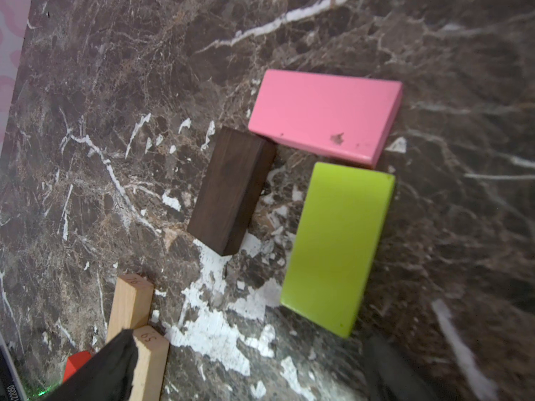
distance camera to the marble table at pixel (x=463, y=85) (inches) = 3.5
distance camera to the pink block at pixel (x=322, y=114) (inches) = 4.0
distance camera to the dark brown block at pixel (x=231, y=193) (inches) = 4.8
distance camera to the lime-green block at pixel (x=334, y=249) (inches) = 3.7
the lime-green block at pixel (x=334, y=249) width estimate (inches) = 1.2
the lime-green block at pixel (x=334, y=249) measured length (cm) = 6.0
